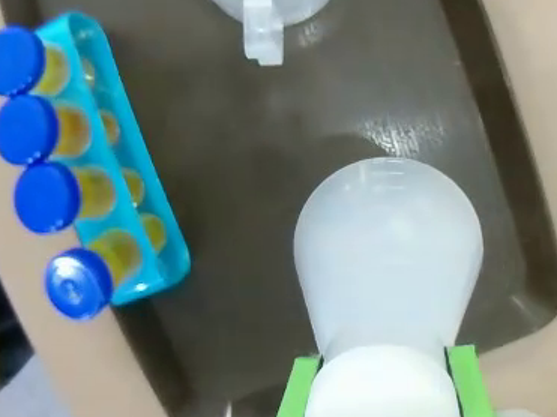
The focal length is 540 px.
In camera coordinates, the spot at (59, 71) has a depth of 0.279m.
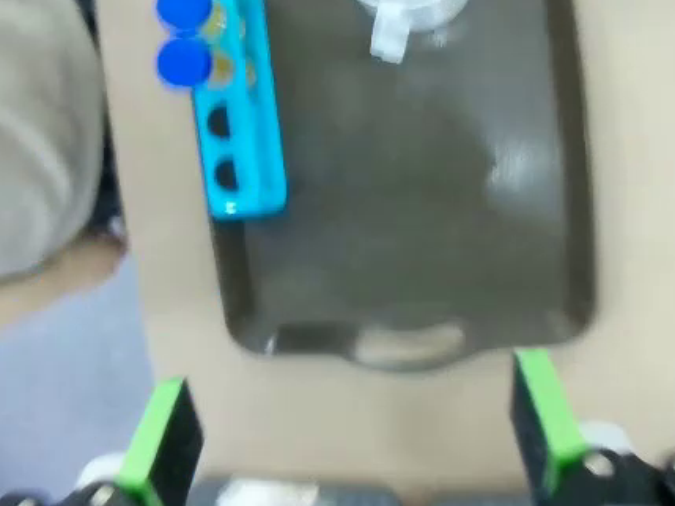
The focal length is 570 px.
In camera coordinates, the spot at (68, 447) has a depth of 1.736m.
